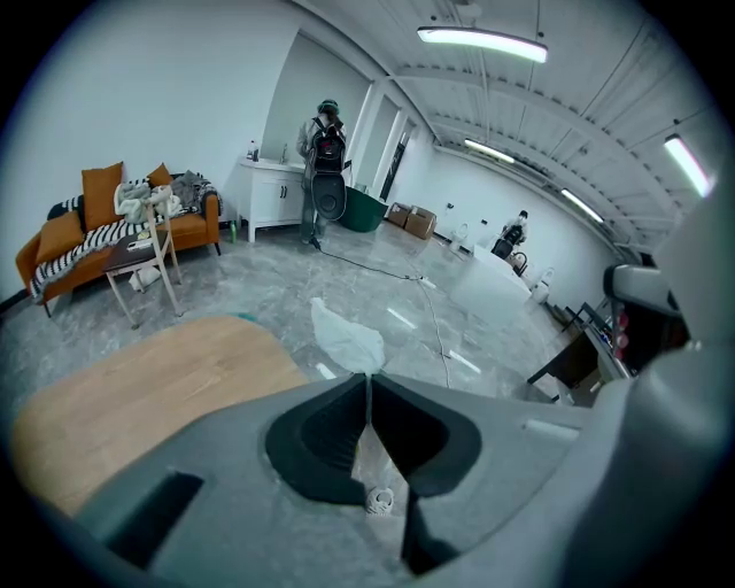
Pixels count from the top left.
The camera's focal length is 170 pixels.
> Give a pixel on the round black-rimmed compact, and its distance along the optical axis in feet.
I can't tell, because I don't see any round black-rimmed compact.
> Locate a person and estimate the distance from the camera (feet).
<324, 162>, 4 feet
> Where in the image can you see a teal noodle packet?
No teal noodle packet in view, so I can't say.
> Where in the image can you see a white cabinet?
<273, 199>
